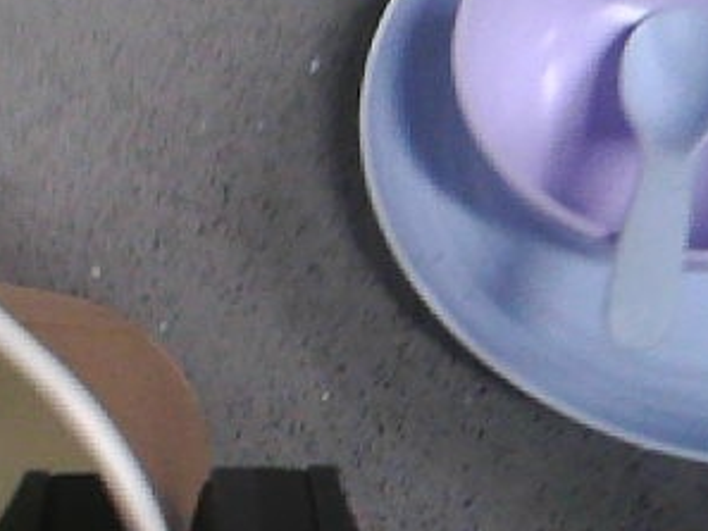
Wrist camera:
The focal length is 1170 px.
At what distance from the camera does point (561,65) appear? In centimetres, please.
41.6 centimetres.
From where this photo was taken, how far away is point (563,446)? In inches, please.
15.1 inches.
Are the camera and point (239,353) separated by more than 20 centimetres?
Yep.
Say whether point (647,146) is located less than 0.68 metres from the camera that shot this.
Yep.
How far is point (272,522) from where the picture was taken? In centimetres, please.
10.1 centimetres.
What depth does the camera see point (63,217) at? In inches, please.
16.7 inches.
